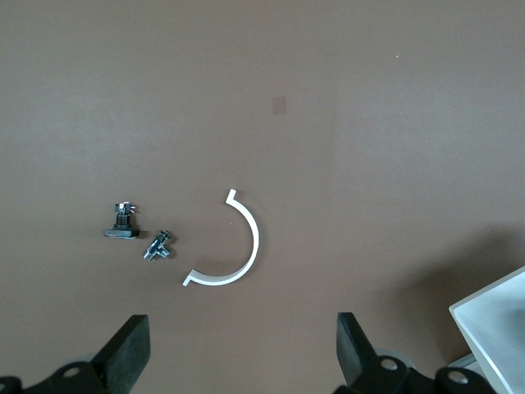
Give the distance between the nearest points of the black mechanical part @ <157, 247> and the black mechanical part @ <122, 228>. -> approx. 27 mm
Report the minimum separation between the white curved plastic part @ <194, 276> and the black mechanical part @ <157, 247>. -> approx. 48 mm
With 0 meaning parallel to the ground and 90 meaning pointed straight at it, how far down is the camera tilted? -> approx. 84°
